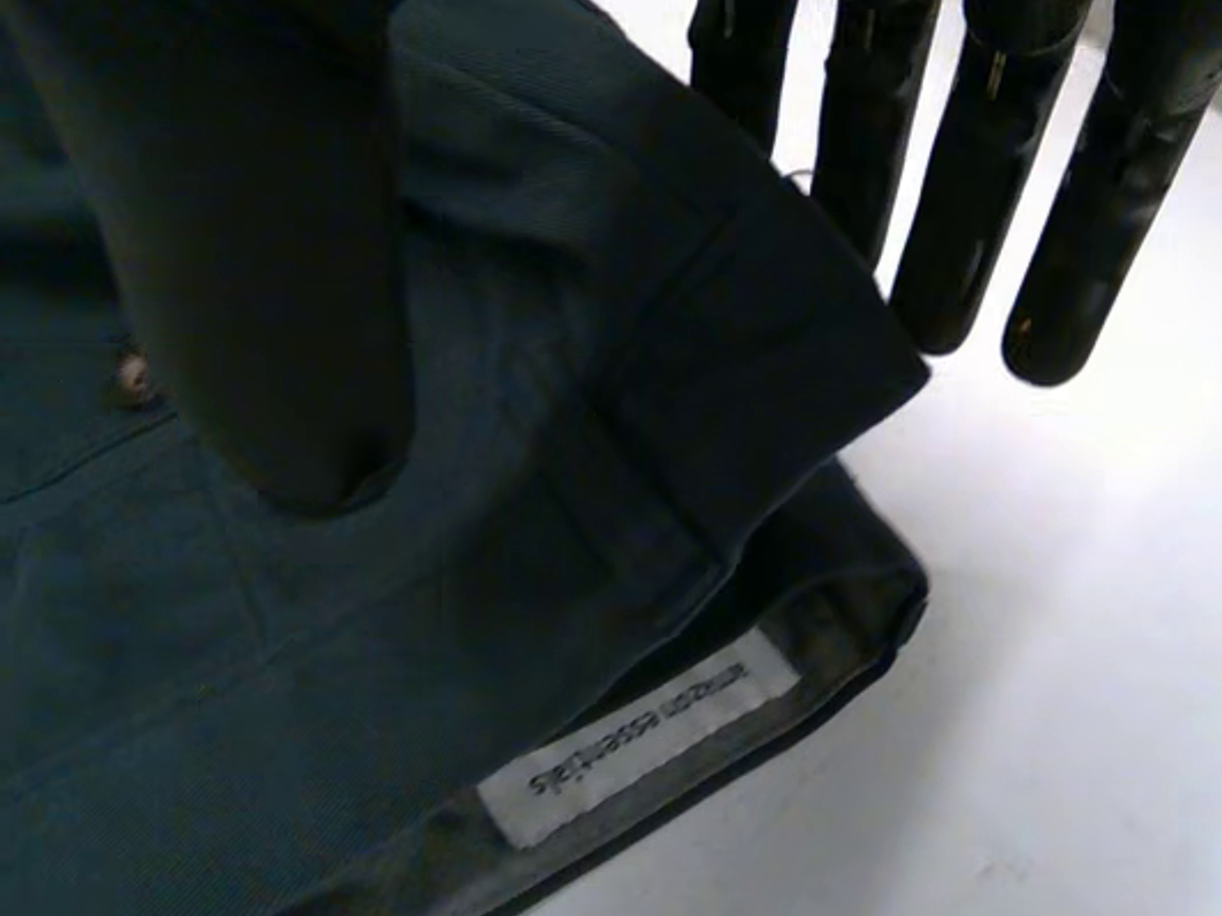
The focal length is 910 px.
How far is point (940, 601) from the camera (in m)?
0.242
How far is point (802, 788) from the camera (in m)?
0.197
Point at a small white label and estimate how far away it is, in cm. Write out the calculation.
Position in the image: (576, 774)
Opposite edges: (496, 820), (776, 650)
Apparent size = √((776 − 496)² + (820 − 650)²) = 328 px
Physical size ≈ 7.3 cm
Distance from the camera = focal length × physical size / apparent size = 910 × 7.3 / 328 = 20.3 cm
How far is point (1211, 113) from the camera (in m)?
0.581
